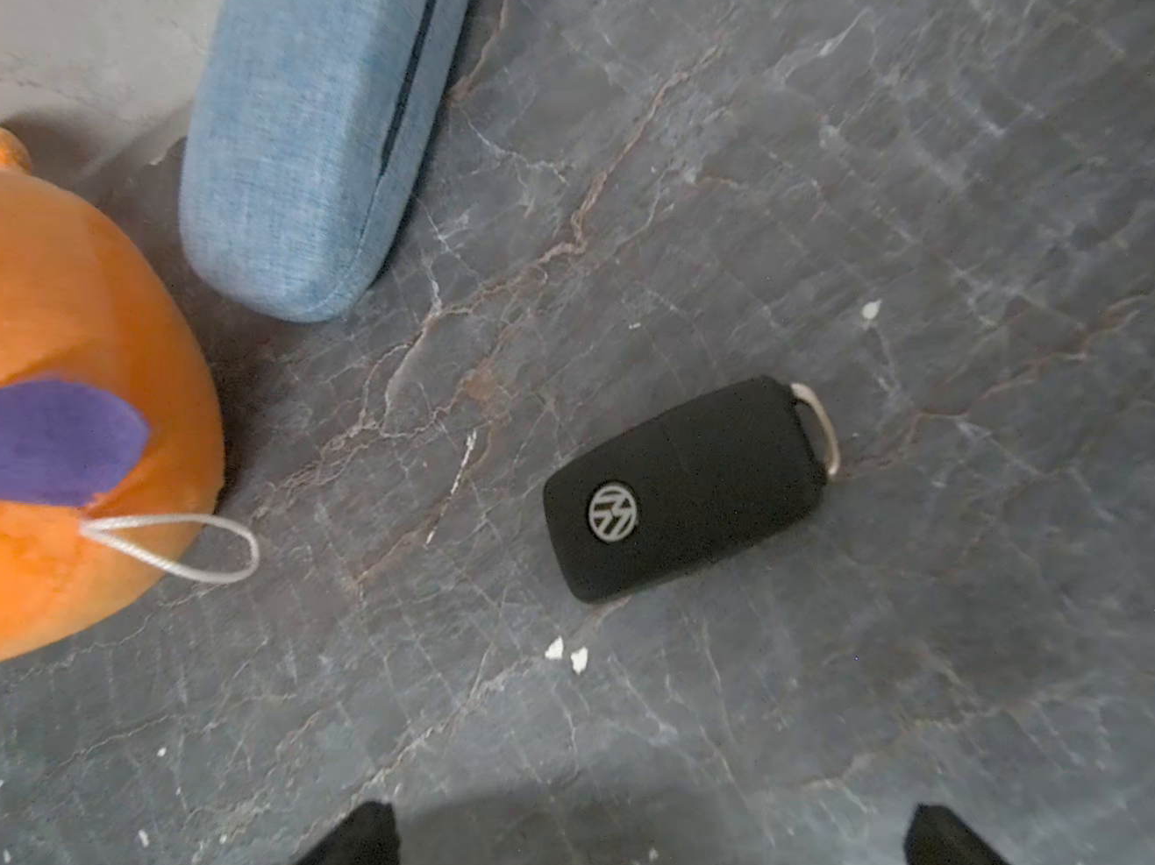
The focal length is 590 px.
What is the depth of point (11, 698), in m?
0.221
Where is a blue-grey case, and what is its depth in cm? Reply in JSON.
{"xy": [316, 131], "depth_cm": 15.2}
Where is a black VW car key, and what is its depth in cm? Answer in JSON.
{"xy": [684, 490], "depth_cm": 13.1}
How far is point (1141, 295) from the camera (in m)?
0.121
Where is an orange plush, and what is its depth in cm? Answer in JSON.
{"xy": [4, 402], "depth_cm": 11.8}
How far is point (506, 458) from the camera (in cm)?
16.4
